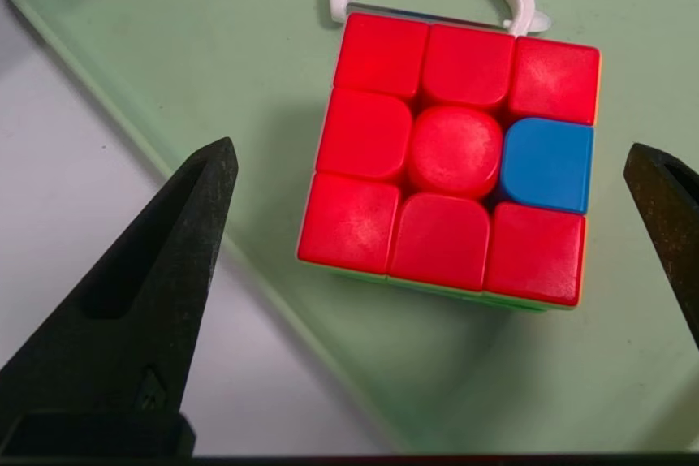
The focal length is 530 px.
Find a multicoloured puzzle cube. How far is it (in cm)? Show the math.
Pixel: (451, 161)
Edge pixels: (321, 140), (588, 182)
Span in pixels = √((588 − 321)² + (182 − 140)²) = 270 px
Actual span ≈ 5.4 cm
Depth = focal length × actual span / span in pixels = 530 × 5.4 / 270 = 10.6 cm
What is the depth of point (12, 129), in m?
0.171
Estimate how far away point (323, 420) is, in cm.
14.8
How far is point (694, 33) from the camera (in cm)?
17.0
